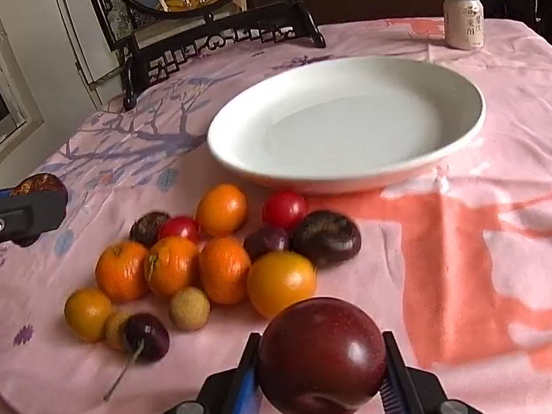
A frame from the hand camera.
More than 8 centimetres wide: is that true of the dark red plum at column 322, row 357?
no
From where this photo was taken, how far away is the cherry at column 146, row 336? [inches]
7 inches
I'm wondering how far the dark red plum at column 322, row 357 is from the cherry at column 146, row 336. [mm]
134 millimetres
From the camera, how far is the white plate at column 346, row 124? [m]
0.33 metres
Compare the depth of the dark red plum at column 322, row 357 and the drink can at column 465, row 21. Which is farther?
the drink can
